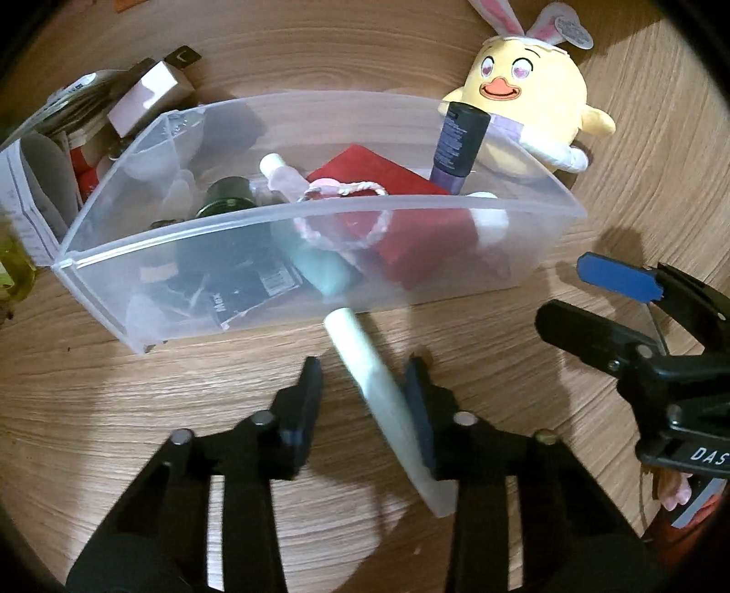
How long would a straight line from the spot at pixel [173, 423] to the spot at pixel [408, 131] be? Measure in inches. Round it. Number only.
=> 11
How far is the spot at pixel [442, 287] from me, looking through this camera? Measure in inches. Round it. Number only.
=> 6
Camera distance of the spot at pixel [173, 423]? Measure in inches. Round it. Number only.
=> 4
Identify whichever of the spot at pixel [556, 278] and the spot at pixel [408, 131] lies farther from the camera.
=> spot at pixel [408, 131]
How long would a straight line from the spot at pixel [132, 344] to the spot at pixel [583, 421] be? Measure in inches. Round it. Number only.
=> 10
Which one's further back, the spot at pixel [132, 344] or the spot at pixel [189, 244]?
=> spot at pixel [132, 344]
